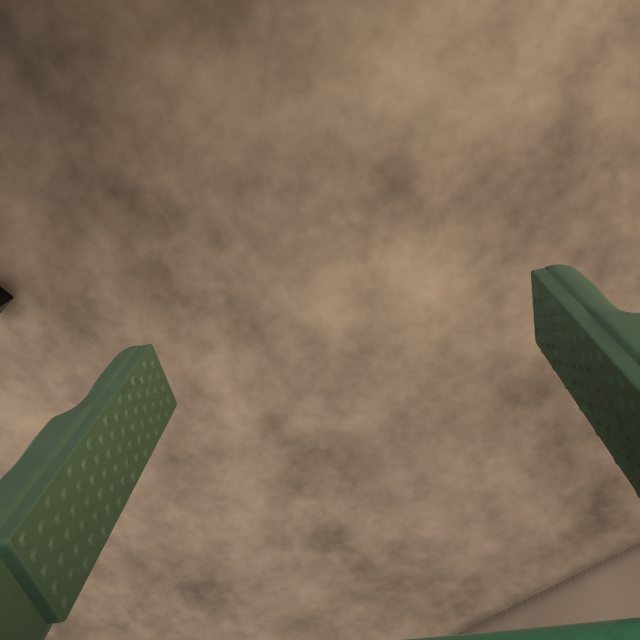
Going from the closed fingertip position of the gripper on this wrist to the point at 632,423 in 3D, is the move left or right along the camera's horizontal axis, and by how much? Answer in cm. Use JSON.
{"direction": "right", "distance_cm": 4.7}

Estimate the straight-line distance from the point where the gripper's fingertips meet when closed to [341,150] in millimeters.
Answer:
935

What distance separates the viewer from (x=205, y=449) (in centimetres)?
136.1

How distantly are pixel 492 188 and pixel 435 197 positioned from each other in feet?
0.367

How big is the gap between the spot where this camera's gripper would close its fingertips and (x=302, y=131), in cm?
93.7

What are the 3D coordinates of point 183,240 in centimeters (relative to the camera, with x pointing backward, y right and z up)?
(-111.5, -29.2, 17.0)

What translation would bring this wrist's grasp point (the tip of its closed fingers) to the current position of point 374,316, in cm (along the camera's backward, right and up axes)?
(-102.2, 11.7, 1.4)

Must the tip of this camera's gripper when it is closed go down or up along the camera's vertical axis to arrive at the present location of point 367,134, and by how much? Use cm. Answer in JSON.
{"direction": "up", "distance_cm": 36.4}

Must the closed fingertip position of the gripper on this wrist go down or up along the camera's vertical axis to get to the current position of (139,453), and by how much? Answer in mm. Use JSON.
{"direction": "down", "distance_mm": 27}

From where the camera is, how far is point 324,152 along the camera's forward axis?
1020 millimetres

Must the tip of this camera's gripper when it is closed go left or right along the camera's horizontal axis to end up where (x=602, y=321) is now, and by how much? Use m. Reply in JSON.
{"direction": "right", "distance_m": 0.050}

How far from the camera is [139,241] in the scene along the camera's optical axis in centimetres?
112.1

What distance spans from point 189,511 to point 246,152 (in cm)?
99.5

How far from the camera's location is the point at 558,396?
1232mm

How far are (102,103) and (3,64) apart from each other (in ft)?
0.627

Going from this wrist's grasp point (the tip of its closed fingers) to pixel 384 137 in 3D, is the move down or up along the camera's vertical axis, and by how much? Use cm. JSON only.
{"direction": "up", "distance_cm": 35.8}

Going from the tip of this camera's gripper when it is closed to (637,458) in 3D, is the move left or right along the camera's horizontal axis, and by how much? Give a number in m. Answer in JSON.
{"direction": "right", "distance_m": 0.049}

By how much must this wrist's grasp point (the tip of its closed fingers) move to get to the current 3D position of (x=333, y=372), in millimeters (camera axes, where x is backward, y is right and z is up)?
(-1091, 27, -118)

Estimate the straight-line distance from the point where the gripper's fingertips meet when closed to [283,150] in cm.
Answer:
94.3

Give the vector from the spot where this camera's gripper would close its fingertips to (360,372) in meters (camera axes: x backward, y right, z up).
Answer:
(-1.087, 0.091, -0.118)
